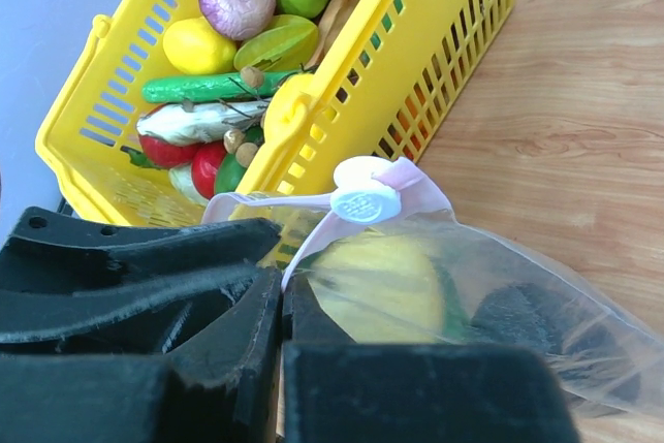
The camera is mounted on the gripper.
<question>How wide must the gripper open to fit around the plump yellow lemon near (198,51)? In cm, please. Leave out the unit.</question>
<answer>5.8</answer>
<question>Looking at this photo, what's the depth of the pale purple onion near (238,0)? In cm, please. Leave out the unit.</question>
<answer>42.4</answer>
<question>I'd like to know the distance between the pale purple onion near (238,0) and the plump yellow lemon near (198,51). In cm, please. Leave out the unit.</question>
<answer>7.3</answer>
